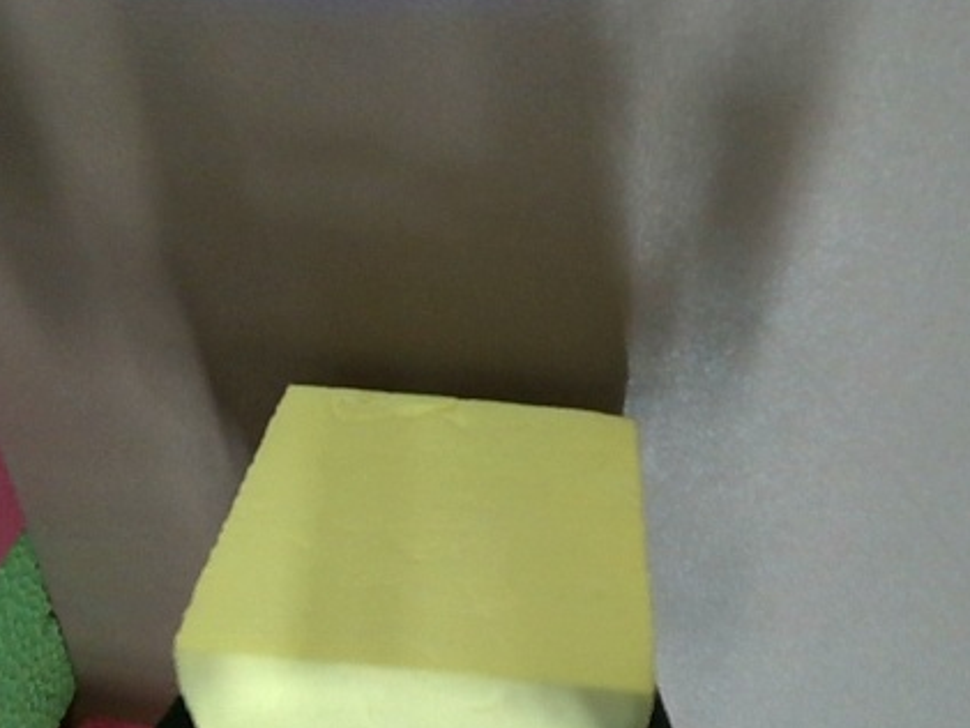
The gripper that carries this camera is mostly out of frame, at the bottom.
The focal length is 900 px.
(1) What's the vertical misalignment between the gripper heading and the yellow block near (x=413, y=646), seen in the wrist cam, in centimetres?
Solution: Up by 3.2 centimeters
